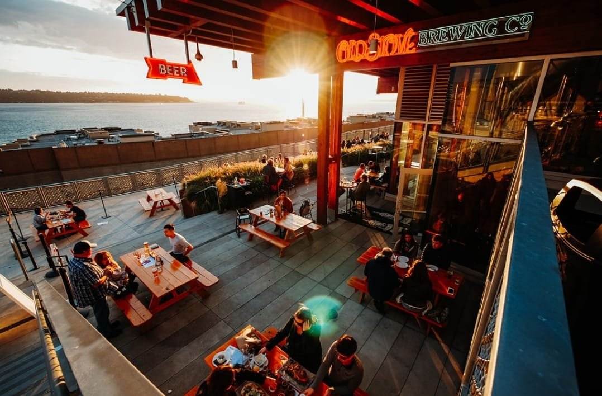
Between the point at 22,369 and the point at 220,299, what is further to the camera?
the point at 220,299

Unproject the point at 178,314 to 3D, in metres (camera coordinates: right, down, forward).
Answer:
(-2.51, 2.39, 5.42)

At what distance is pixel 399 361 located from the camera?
4391 mm

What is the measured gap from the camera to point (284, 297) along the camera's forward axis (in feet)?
19.0

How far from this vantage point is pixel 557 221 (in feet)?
6.86

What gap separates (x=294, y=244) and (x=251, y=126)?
4818cm

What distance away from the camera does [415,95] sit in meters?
8.56

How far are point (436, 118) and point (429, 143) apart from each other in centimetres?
78

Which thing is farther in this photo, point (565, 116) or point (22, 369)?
point (565, 116)

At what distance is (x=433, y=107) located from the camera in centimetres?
818

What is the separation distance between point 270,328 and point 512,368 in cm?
422

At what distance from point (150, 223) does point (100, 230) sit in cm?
171

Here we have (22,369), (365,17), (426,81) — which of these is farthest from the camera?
(426,81)

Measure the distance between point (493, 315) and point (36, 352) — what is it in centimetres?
603

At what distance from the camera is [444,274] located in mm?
5301

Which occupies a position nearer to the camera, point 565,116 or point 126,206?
point 565,116

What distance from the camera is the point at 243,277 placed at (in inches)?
257

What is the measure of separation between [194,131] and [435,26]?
1903 inches

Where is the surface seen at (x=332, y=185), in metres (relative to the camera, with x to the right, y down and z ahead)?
(1.11, -0.44, 9.31)

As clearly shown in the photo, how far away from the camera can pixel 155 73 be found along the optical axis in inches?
253

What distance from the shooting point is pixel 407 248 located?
601cm

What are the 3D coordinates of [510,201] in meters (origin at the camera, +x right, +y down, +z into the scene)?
(2.20, 0.04, 2.78)

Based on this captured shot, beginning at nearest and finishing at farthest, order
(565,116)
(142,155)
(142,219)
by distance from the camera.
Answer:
(565,116), (142,219), (142,155)
